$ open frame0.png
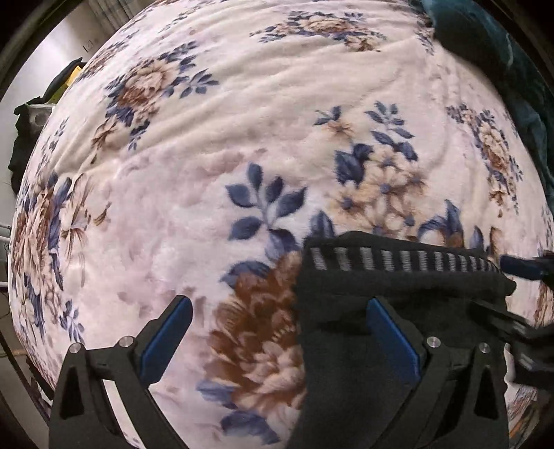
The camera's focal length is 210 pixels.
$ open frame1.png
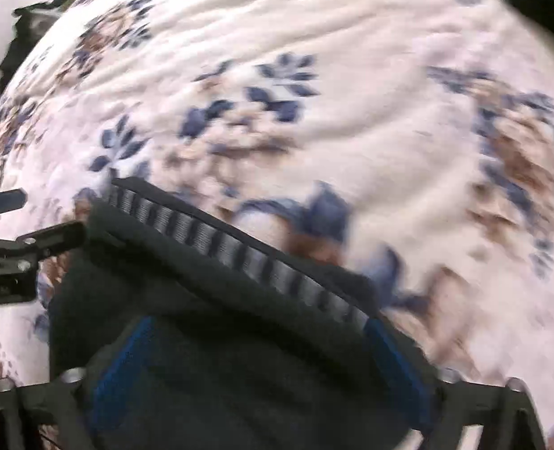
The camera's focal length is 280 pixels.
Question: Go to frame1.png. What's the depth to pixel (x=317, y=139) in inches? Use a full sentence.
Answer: From the lens, pixel (x=317, y=139) is about 7.4 in away.

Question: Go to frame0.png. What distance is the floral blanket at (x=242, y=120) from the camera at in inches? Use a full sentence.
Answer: The z-distance from the camera to the floral blanket at (x=242, y=120) is 5.6 in.

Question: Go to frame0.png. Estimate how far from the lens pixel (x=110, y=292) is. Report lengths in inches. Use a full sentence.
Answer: Along the camera's viewing axis, pixel (x=110, y=292) is 4.8 in out.

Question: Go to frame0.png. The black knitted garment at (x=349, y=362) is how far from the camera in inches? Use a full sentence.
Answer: The depth of the black knitted garment at (x=349, y=362) is 4.2 in.

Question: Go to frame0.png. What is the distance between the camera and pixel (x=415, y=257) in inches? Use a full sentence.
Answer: Looking through the camera, pixel (x=415, y=257) is about 4.4 in away.

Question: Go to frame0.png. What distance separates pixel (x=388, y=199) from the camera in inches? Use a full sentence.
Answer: The estimated depth of pixel (x=388, y=199) from the camera is 5.0 in.

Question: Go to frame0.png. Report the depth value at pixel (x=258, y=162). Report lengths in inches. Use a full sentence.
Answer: Looking through the camera, pixel (x=258, y=162) is about 5.4 in away.

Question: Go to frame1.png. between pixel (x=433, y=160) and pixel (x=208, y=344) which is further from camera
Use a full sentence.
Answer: Of pixel (x=433, y=160) and pixel (x=208, y=344), the one with the larger depth is pixel (x=433, y=160).

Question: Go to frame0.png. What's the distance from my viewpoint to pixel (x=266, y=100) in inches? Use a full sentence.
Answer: The photo places pixel (x=266, y=100) at a depth of 5.8 in.

